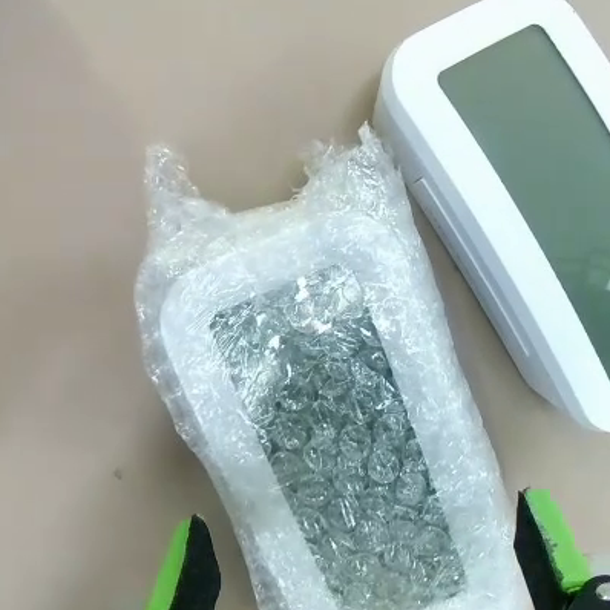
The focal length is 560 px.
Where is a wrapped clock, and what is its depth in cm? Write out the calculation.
Pixel: (330, 463)
Opposite edges: (197, 453), (457, 366)
Apparent span = sqrt((457 - 197)^2 + (453 - 366)^2) = 274 px
True span ≈ 7.7 cm
Depth = focal length * true span / apparent span = 560 * 7.7 / 274 = 15.7 cm
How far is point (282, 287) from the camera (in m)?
0.143
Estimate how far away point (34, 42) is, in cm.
17.2
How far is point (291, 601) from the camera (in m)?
0.159
